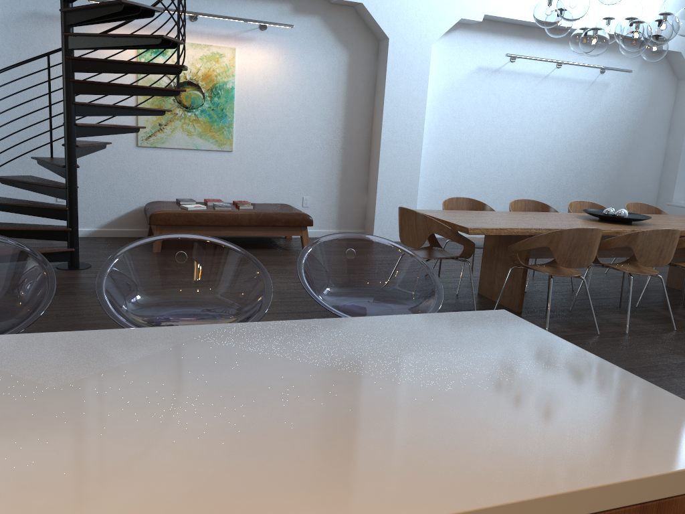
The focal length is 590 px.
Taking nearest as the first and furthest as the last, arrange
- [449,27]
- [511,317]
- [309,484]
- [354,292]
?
[309,484], [511,317], [354,292], [449,27]

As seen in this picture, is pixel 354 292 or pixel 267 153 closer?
pixel 354 292

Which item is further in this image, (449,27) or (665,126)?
(665,126)

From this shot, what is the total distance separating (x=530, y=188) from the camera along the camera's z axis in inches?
350

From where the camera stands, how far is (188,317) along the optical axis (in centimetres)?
189

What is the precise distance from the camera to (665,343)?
4.48 metres

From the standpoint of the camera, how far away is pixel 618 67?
8956 millimetres

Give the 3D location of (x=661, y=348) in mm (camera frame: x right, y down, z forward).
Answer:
(2336, 669, 4347)

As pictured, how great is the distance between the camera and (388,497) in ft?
2.94

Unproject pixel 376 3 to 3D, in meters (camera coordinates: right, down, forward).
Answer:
(0.41, -3.06, 7.14)

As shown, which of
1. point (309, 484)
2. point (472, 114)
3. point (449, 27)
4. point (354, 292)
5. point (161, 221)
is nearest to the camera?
point (309, 484)

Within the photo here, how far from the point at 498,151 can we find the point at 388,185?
1936 millimetres

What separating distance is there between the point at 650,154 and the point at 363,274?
8.92 meters

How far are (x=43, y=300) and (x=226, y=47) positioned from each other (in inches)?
231

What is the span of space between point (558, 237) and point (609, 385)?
3099 millimetres

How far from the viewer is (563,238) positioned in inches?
169

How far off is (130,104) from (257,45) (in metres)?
1.64

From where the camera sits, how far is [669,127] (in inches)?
377

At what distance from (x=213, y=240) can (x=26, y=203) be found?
4197mm

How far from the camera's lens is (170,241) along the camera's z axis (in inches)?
79.0

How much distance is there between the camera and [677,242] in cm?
470

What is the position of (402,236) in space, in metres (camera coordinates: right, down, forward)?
(0.49, -0.17, 4.87)

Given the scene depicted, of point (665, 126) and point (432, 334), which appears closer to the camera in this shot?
point (432, 334)
